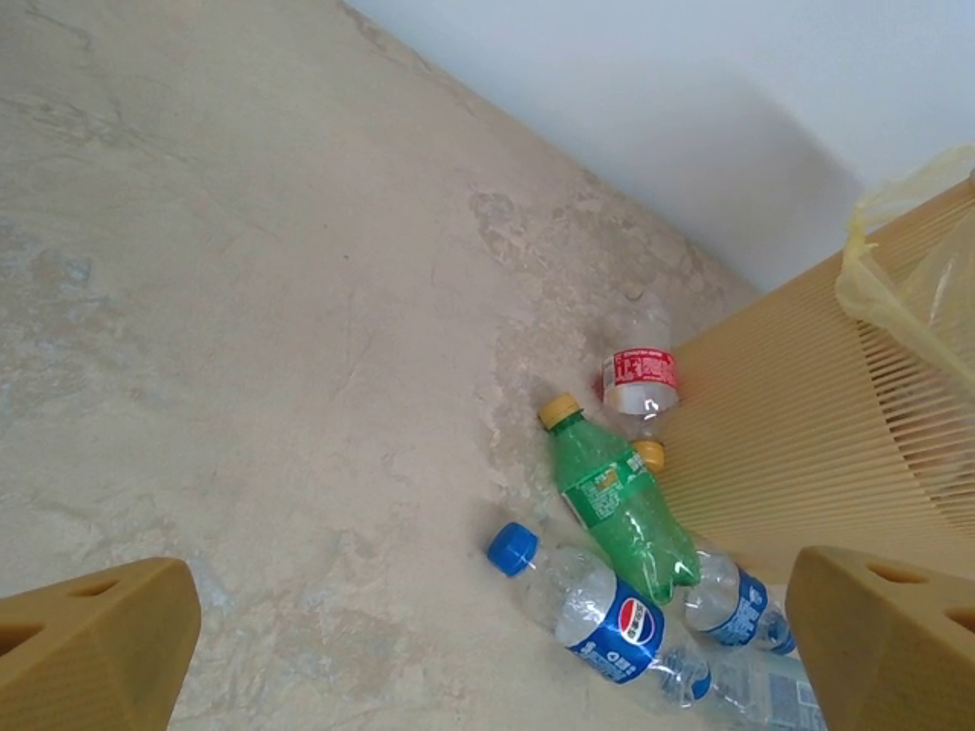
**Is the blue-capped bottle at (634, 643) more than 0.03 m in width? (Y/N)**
Y.

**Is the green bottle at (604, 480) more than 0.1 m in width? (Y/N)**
N.

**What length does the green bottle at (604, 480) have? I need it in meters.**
0.153

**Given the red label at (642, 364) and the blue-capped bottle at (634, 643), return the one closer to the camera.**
blue-capped bottle

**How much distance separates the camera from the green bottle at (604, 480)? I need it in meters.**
0.416

